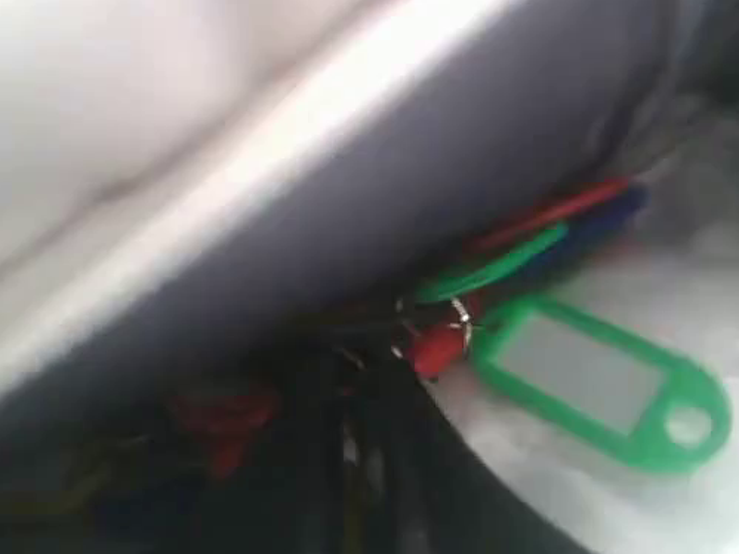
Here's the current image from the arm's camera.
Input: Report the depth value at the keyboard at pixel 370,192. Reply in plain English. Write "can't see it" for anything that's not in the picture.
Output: can't see it
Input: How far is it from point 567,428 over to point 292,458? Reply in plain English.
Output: Straight line: 6.7 cm.
